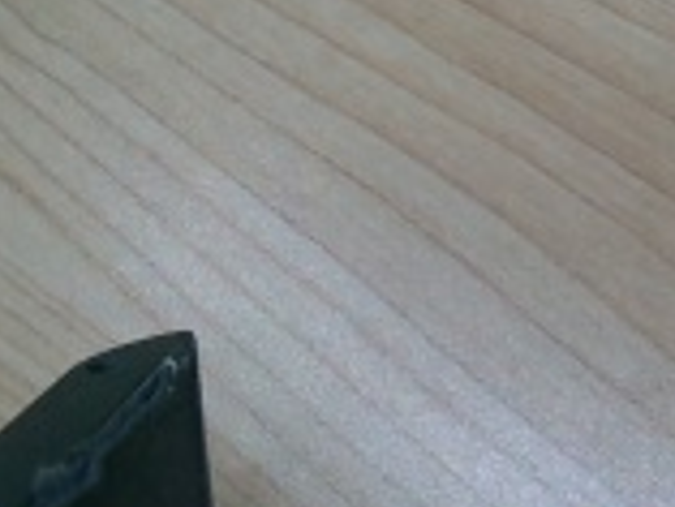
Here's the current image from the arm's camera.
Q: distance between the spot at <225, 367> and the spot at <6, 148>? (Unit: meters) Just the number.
0.049
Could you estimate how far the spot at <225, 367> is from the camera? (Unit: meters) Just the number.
0.115
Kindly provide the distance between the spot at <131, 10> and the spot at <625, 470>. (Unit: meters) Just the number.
0.101
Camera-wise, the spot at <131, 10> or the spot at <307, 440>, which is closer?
spot at <307, 440>
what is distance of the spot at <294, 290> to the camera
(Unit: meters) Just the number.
0.120
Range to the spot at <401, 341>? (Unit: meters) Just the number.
0.114
